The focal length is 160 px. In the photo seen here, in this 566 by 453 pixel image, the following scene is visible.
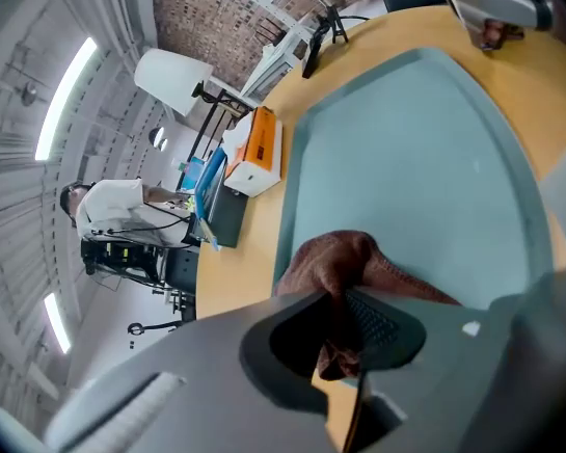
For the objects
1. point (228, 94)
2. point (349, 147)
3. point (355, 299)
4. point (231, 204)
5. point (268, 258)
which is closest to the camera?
point (355, 299)

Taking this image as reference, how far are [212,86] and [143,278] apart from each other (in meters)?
2.99

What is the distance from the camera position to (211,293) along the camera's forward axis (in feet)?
1.29

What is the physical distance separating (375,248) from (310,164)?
0.14 m

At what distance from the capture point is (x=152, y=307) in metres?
2.87

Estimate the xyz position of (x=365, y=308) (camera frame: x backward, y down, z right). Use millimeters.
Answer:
(-78, 46, 45)

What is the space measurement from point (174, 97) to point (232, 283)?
18.68 inches

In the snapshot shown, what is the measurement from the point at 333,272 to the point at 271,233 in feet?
0.49

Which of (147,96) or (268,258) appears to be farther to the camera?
(147,96)

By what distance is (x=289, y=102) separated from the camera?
0.32m

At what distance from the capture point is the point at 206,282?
1.452 ft

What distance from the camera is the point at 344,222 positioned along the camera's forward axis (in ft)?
0.51

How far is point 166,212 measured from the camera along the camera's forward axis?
760 mm

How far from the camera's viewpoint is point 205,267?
0.48m

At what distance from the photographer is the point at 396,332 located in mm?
49

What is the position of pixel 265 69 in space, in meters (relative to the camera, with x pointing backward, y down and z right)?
(-0.762, -1.069, -0.112)

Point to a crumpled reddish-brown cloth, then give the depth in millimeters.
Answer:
(352,260), 119 millimeters

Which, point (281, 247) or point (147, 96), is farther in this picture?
point (147, 96)
